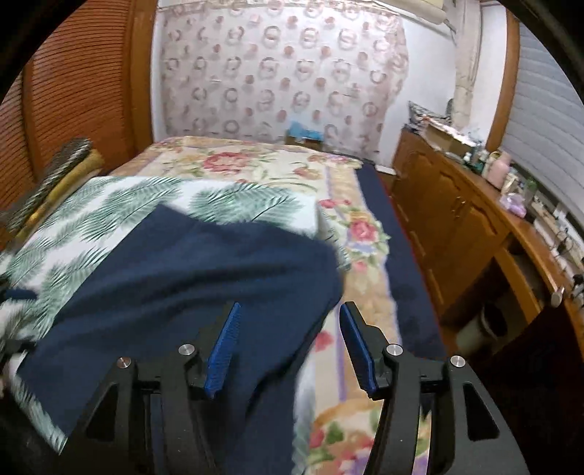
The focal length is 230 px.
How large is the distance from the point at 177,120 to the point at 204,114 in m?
0.33

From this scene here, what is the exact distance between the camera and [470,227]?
925 mm

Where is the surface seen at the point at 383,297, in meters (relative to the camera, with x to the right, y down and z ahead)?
(0.230, 0.127, 0.541)

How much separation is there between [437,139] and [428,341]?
1467mm

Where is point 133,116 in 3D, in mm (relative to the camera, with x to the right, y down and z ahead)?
(-938, -772, 936)

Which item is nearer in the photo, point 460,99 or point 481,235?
point 481,235

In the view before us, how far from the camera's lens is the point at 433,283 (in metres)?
1.22

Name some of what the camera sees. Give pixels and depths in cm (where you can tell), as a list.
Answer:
- wooden cabinet (456, 219): 104.5 cm
- garment (190, 278)
- floral blanket (256, 164)

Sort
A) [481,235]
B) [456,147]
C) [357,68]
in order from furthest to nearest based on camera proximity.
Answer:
[357,68]
[456,147]
[481,235]

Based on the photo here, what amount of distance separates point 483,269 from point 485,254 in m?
0.08

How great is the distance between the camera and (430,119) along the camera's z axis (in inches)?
54.26

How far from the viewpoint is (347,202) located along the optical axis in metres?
0.92

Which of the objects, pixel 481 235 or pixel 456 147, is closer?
pixel 481 235

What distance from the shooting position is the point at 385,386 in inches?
2.46

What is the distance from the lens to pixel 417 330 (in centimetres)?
46.5

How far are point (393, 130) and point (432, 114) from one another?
1.411 ft

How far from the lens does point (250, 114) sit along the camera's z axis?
1822 mm

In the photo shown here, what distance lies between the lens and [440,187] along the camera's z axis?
1.22 metres
